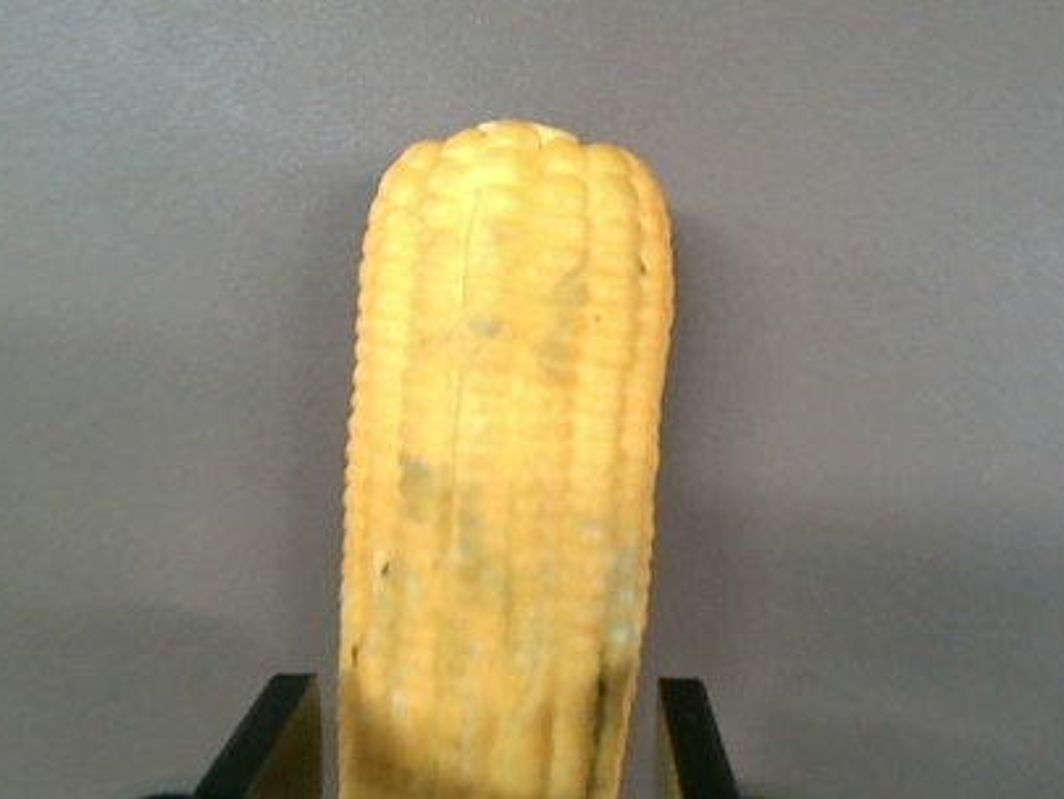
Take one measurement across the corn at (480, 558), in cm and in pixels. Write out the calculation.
Actual span: about 4.7 cm
Edges: (344, 549), (648, 570)
Span in the image = sqrt((648 - 344)^2 + (570 - 549)^2) = 305 px
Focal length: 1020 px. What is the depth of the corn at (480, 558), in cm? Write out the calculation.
Distance = focal length * actual span / span in the image = 1020 * 4.7 / 305 = 15.7 cm
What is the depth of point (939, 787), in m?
0.20
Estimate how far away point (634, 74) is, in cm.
18.9
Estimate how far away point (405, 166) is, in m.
0.15
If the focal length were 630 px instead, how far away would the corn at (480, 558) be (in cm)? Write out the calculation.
Distance = focal length * actual span / span in the image = 630 * 4.7 / 305 = 9.7 cm
